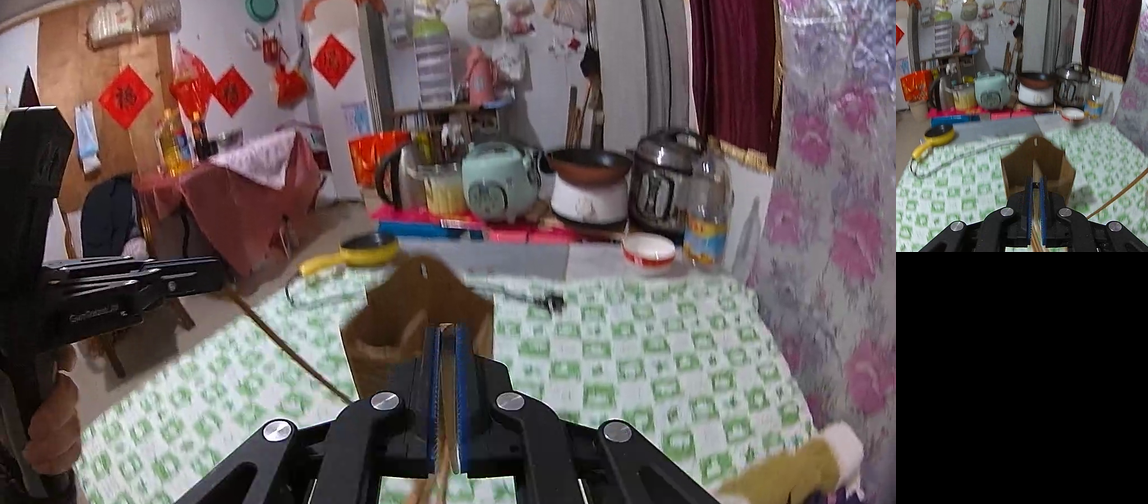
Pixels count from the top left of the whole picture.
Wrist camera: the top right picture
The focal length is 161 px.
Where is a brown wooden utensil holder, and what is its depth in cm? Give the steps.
Position in the image: (1051, 161)
Edge pixels: (1001, 165), (1075, 171)
Span in the image = √((1075 − 1001)² + (171 − 165)²) = 74 px
Physical span ≈ 15.4 cm
Depth = focal length × physical span ÷ span in the image = 161 × 15.4 ÷ 74 = 33.5 cm
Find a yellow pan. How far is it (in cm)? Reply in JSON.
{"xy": [941, 135], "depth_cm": 62.0}
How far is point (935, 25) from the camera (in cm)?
129.2
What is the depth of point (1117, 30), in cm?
66.9
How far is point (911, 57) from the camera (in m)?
1.49
